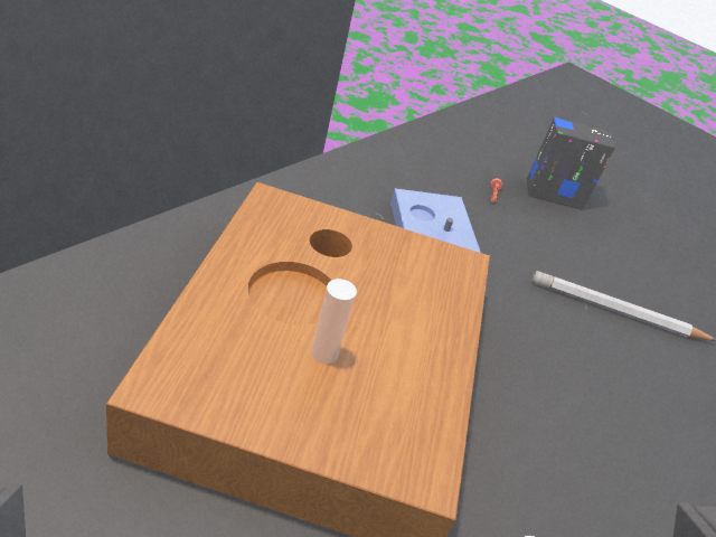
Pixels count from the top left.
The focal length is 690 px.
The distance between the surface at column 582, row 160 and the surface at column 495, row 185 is 7.0cm.
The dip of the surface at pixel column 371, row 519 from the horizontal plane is 90°.
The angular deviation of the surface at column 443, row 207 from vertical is 90°.
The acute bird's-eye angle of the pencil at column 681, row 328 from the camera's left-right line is 16°.
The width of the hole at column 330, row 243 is 2.6cm.
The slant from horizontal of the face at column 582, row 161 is 90°.
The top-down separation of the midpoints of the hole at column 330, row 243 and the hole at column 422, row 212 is 11.0cm.
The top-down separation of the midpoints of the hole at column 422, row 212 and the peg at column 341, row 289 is 18.7cm.
